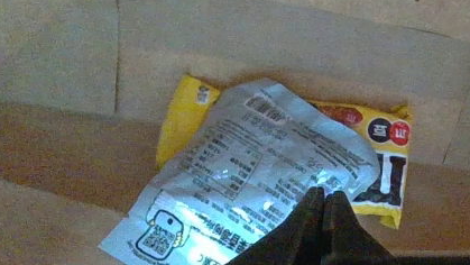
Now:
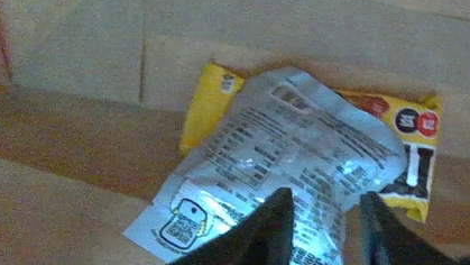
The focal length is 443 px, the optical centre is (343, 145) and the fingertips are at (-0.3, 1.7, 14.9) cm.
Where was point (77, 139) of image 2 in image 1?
[50, 152]
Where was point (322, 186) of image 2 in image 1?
[297, 196]
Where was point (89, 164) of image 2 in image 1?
[62, 176]
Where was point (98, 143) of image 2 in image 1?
[71, 155]
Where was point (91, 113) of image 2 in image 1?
[64, 126]
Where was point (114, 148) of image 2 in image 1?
[88, 160]
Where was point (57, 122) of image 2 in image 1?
[29, 135]
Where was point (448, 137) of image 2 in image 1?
[420, 145]
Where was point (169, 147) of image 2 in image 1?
[145, 159]
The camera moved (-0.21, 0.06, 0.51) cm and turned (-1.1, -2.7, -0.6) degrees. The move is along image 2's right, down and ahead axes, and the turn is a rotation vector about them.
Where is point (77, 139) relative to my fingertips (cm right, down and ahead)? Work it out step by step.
Match in image 1: (50, 152)
Lens distortion: small
Corrected for the turn = (50, 152) rotated by (1.1, 2.7, 0.6) degrees = (79, 141)
Shift in x = 79 − 77 = 2 px, too small to triangulate
Depth ≈ 21.5 cm
Right of the camera ≈ -13.1 cm
Down from the camera ≈ -0.3 cm
Offset = (right, down, depth) − fingertips = (-13.1, -0.3, 21.5) − (-0.3, 1.7, 14.9) = (-12.8, -2.0, 6.6) cm
Between the fingers? no
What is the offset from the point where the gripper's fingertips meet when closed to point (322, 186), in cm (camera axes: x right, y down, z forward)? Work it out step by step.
Match in image 1: (297, 196)
Lens distortion: small
Corrected for the turn = (297, 196) rotated by (1.1, 2.7, 0.6) degrees = (318, 187)
Shift in x = 318 − 322 = -4 px, too small to triangulate
Depth ≈ 20.3 cm
Right of the camera = (x − centre x) × depth ÷ focal length = (322 − 343) × 20.3 ÷ 443 = -1.0 cm
Down from the camera = (y − centre y) × depth ÷ focal length = (186 − 145) × 20.3 ÷ 443 = 1.9 cm
Offset = (right, down, depth) − fingertips = (-1.0, 1.9, 20.3) − (-0.3, 1.7, 14.9) = (-0.7, 0.2, 5.4) cm
Between the fingers? no
